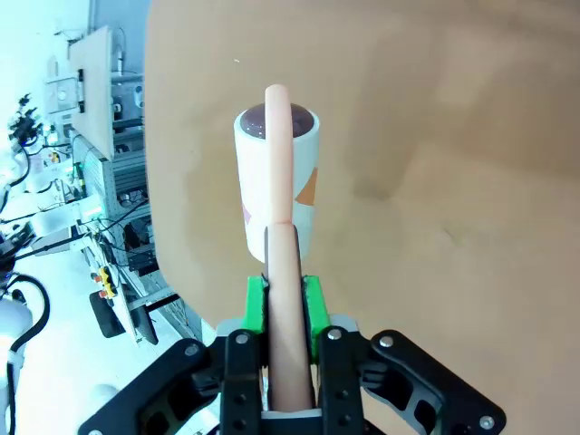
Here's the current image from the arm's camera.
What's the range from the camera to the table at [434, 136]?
21.9 cm
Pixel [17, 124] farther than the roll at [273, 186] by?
96.5 cm
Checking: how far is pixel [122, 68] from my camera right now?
252.5 cm
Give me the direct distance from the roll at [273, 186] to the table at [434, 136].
13.7 cm
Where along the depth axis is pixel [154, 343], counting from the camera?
236.4 cm
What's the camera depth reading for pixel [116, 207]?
143.4 cm
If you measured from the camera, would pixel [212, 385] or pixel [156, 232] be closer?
Pixel [212, 385]
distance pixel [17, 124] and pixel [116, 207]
69.2 cm
